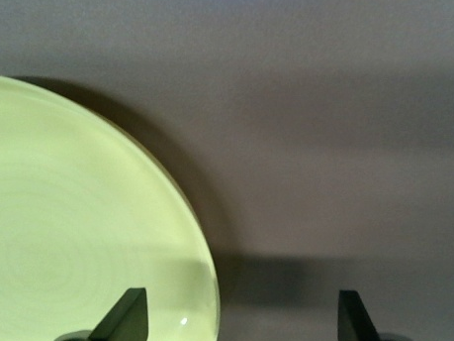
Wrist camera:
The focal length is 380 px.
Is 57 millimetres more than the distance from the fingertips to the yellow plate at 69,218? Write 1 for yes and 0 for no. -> 0
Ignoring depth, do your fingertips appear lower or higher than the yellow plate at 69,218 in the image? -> lower
